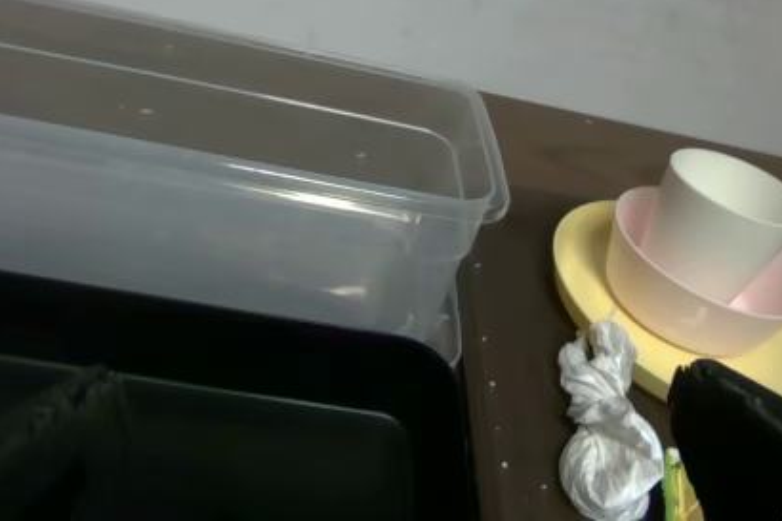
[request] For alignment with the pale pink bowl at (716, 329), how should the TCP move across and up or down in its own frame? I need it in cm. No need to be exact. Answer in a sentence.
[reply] Move 17cm right and 15cm down.
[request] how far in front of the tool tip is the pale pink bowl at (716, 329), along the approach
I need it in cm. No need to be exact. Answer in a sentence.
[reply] That'd be 20cm.
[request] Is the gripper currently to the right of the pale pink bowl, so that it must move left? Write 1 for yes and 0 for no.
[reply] 0
